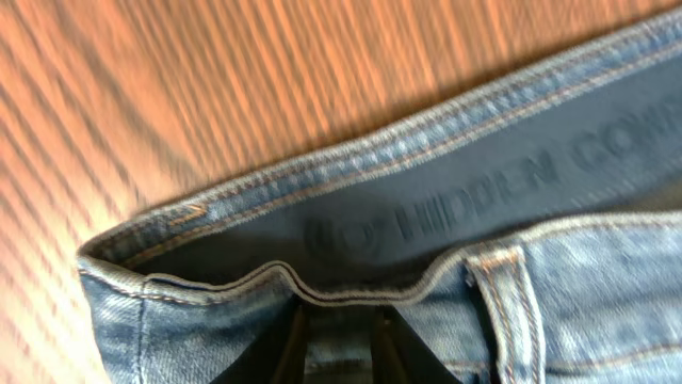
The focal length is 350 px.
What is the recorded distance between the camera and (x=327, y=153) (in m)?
0.094

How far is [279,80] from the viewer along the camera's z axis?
91mm

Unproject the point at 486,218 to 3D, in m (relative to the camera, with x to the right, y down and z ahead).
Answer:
(0.041, 0.007, 0.098)

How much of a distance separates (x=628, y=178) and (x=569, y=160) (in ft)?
0.062

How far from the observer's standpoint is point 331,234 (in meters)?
0.096

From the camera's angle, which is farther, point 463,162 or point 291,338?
point 463,162

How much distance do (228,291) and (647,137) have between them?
0.410ft

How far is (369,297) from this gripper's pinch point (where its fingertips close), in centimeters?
1.0

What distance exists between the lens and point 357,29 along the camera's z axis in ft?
0.296

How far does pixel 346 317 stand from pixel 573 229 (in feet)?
0.229

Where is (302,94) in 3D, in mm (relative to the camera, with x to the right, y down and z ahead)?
(-11, -26, 92)

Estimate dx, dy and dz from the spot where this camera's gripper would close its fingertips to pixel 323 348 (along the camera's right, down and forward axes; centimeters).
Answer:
(-0.4, 1.0, 0.2)

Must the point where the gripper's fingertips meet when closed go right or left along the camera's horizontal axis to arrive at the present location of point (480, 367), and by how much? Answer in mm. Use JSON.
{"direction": "right", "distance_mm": 42}

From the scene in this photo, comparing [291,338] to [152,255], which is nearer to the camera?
[291,338]

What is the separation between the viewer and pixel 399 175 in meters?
0.096

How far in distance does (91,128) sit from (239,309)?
0.061m

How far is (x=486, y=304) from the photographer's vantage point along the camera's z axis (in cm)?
9.8

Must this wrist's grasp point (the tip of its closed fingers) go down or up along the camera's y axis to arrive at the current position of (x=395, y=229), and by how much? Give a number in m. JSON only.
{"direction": "up", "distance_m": 0.023}

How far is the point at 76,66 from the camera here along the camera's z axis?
0.086 meters

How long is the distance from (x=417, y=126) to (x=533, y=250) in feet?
0.159

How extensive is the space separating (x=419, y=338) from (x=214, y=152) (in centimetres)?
6.8

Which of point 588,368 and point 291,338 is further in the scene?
point 588,368

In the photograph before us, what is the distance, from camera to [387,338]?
7.3 centimetres

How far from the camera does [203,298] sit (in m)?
0.090

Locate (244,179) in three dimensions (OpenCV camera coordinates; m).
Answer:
(-0.026, -0.004, 0.093)
